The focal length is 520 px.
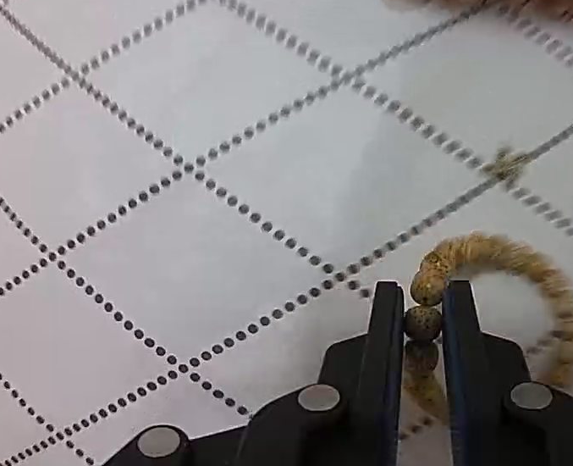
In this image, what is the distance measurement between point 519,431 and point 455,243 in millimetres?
102

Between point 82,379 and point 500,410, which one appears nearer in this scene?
point 500,410

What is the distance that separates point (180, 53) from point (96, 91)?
36 millimetres

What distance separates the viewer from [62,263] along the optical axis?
0.18 m

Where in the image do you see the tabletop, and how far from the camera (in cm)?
(119,128), 18.2 cm

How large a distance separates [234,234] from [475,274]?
0.08 metres

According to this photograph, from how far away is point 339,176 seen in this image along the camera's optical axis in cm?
17.3

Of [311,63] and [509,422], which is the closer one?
[509,422]

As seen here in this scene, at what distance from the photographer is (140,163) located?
180mm

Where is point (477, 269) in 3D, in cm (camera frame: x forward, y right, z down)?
(16.6, 6.3, 1.3)

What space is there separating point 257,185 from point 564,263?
11.0 cm

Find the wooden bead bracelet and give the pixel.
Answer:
(504, 314)

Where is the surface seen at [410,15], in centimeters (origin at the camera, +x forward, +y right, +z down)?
(17.4, 4.3, -7.9)

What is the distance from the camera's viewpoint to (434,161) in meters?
0.17

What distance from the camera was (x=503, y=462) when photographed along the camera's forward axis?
65mm

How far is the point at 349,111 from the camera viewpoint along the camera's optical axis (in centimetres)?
17.4

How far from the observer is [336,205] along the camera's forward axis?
17.2 centimetres

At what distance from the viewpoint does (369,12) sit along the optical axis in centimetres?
17.6
